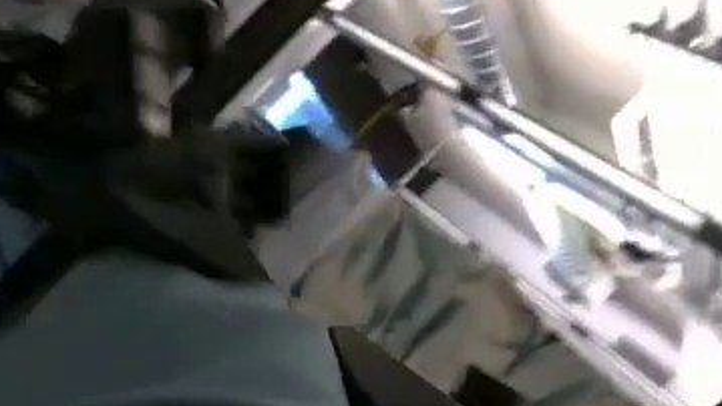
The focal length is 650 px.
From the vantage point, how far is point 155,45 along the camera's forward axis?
0.287 meters

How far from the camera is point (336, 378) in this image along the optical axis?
0.278ft

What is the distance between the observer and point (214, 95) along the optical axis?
24.25 inches

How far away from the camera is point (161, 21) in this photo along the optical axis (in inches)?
11.27

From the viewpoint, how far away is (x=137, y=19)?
278 mm

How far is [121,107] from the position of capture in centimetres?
27.8

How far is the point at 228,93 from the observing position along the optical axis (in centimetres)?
62.1
